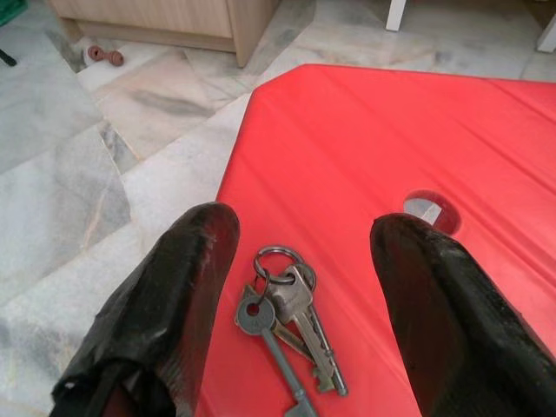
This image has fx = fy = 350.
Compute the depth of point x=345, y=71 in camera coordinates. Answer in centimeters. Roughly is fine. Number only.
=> 27
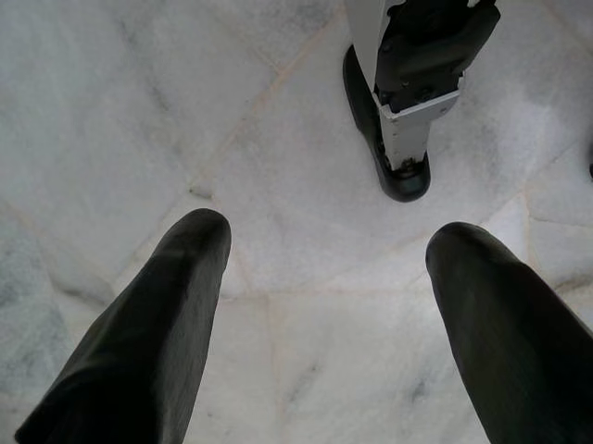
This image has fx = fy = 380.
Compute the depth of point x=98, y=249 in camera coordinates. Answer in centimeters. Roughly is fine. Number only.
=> 56
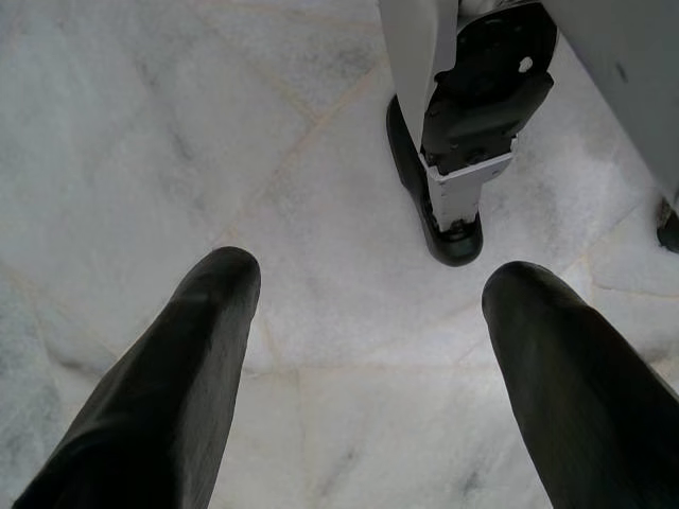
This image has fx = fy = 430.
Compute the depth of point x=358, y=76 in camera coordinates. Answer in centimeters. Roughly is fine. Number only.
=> 47
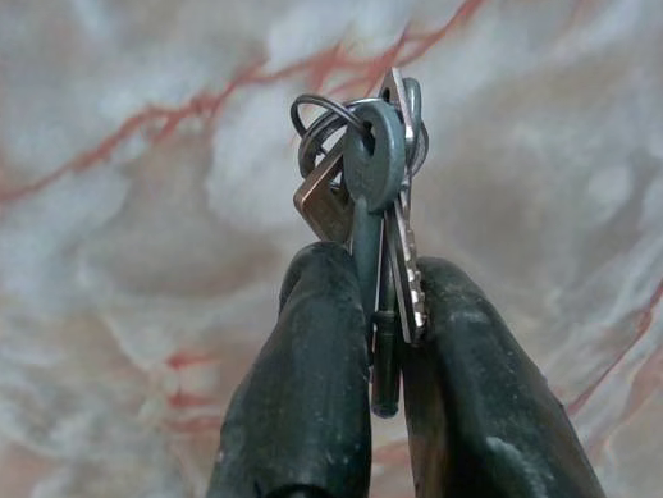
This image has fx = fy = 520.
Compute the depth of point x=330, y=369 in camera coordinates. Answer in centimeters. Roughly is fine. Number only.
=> 6
